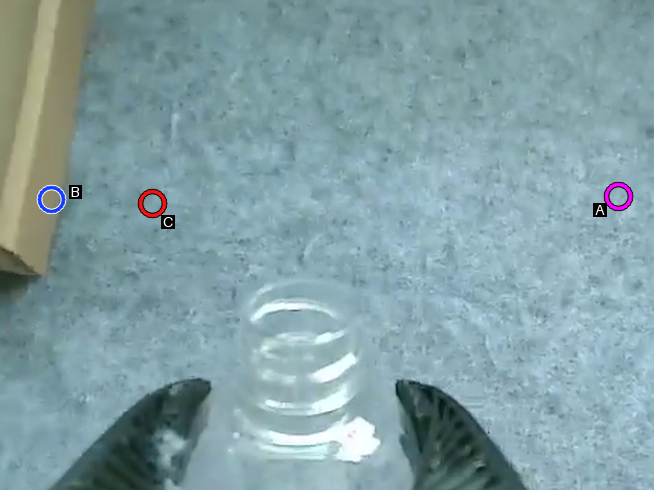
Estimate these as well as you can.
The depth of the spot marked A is 0.258 metres.
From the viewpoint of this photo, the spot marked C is 0.226 metres away.
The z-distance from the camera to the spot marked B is 0.209 metres.
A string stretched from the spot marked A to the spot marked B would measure 0.213 metres.
